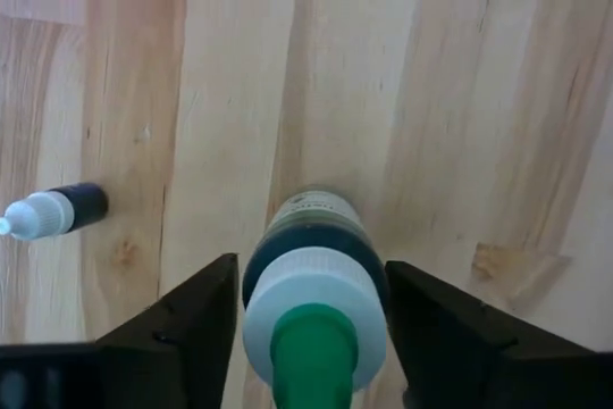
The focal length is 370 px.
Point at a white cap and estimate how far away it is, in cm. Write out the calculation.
Pixel: (39, 216)
Opposite edges: (29, 196), (37, 237)
Apparent span = √((37 - 29)² + (237 - 196)²) = 42 px
Real span ≈ 1.6 cm
Depth = focal length × real span / apparent span = 370 × 1.6 / 42 = 14.1 cm
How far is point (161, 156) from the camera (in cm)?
15.9
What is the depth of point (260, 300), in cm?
6.5
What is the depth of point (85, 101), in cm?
15.7
